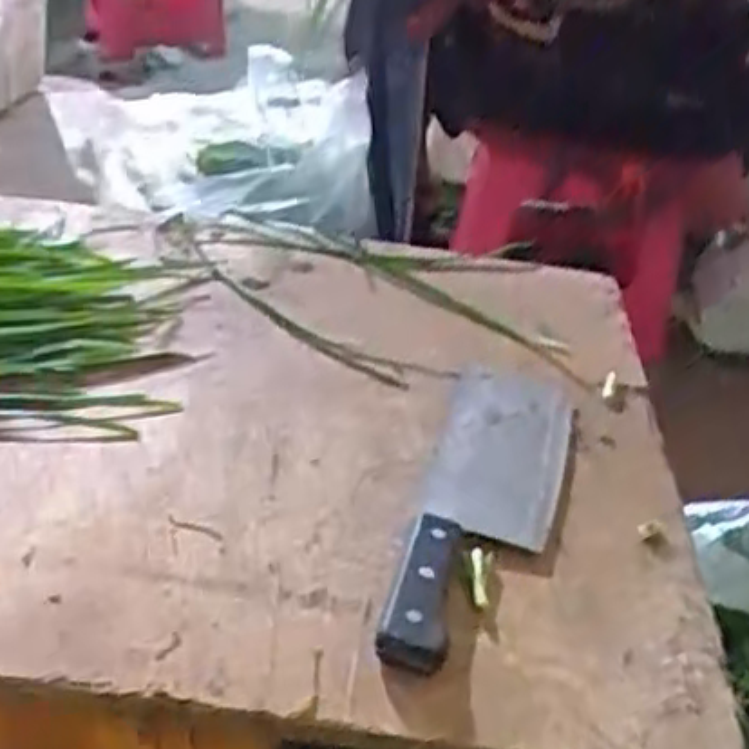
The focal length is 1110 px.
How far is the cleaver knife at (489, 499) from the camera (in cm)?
59.7
